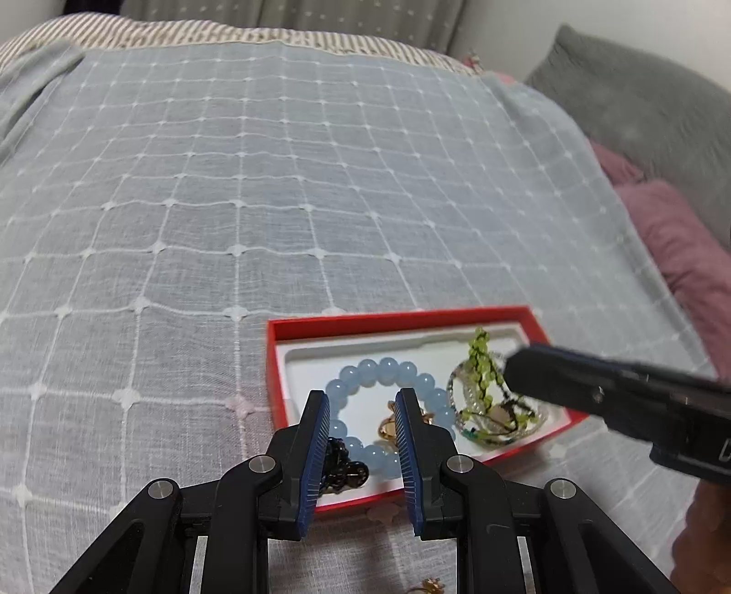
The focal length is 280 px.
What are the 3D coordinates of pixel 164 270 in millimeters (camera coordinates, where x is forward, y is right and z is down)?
(232, -161, -29)

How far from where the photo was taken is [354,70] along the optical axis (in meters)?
0.60

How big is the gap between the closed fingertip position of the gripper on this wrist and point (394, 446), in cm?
4.1

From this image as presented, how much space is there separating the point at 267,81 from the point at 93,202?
0.44m

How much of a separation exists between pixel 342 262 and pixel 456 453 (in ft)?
0.75

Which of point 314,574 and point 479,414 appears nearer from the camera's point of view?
point 314,574

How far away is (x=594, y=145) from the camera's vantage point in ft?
2.77

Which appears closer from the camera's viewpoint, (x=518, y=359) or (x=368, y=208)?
(x=518, y=359)

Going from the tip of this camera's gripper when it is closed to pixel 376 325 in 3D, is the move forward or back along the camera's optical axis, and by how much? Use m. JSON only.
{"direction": "forward", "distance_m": 0.056}

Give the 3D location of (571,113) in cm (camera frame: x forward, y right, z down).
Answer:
(98.2, 81.9, -77.0)

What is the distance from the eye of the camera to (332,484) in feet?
0.40

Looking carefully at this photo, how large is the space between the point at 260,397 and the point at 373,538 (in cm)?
10.6

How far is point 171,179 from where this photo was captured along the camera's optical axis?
0.32 metres

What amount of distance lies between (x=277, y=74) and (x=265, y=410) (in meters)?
0.65

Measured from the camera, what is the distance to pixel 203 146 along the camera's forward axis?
395 millimetres

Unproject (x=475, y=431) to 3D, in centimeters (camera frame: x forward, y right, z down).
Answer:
(17.3, 6.2, 7.1)

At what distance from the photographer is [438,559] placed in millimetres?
148

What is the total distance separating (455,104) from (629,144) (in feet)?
2.37

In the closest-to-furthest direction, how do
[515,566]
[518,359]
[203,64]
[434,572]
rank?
[515,566] → [518,359] → [434,572] → [203,64]

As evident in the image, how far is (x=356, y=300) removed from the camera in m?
0.27

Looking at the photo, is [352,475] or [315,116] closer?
[352,475]

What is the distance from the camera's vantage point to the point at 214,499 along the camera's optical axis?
6.9 centimetres

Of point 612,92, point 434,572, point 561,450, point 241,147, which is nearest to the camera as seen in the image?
point 434,572

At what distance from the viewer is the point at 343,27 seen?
1561 mm

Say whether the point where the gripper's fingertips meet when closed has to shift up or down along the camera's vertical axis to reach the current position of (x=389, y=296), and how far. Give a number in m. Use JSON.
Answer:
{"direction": "up", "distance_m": 0.043}

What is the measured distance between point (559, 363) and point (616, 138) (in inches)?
48.83

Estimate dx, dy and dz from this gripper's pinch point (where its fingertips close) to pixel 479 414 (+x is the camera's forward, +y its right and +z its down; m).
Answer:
(0.047, 0.065, 0.027)
